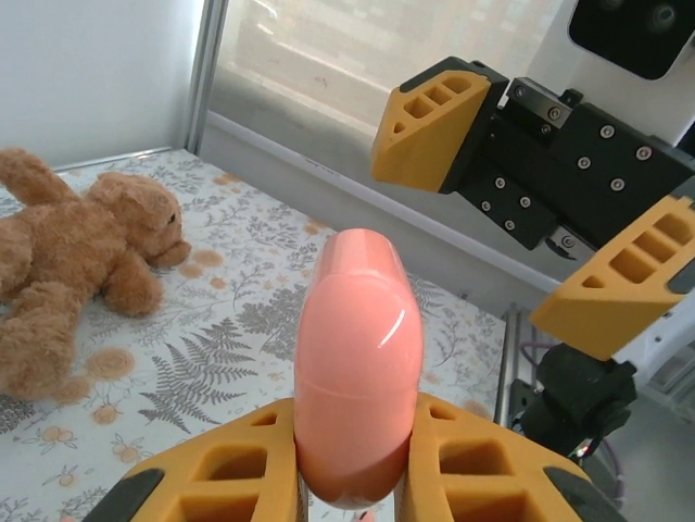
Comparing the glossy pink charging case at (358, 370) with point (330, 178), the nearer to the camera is the glossy pink charging case at (358, 370).
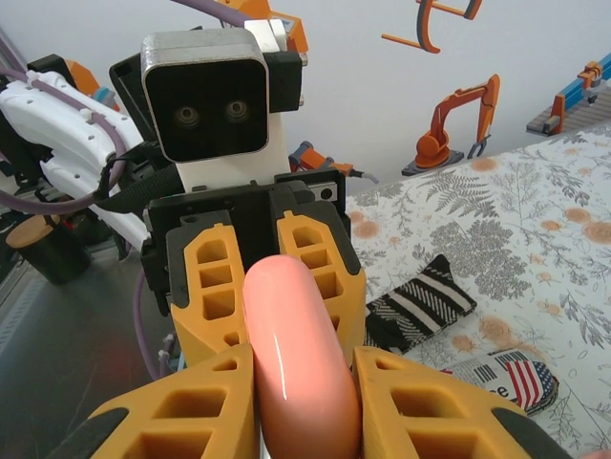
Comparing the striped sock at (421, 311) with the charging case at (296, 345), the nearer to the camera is the charging case.
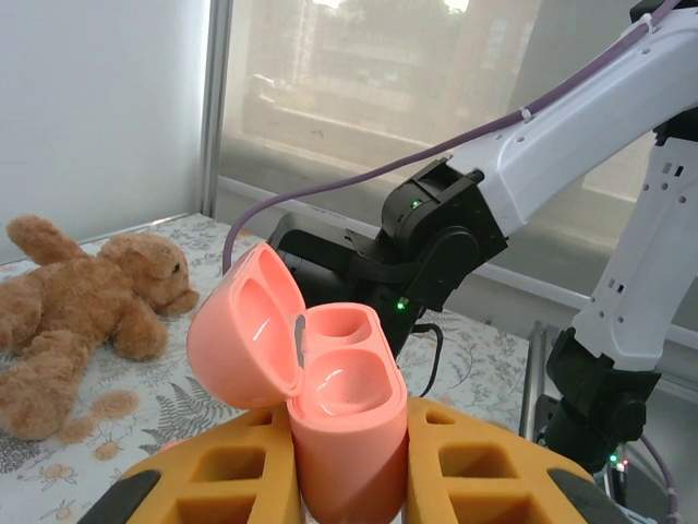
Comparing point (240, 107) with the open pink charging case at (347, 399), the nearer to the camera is the open pink charging case at (347, 399).
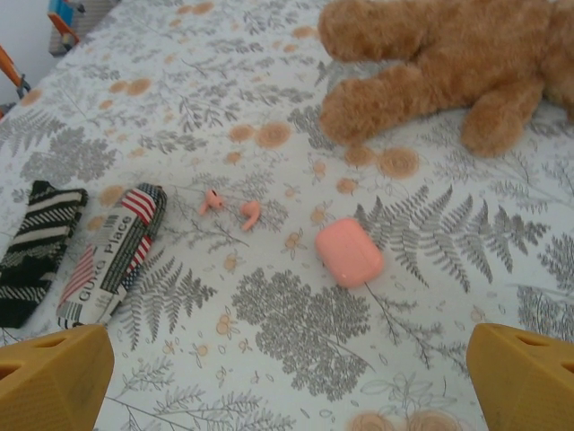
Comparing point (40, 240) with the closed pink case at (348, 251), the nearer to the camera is the closed pink case at (348, 251).
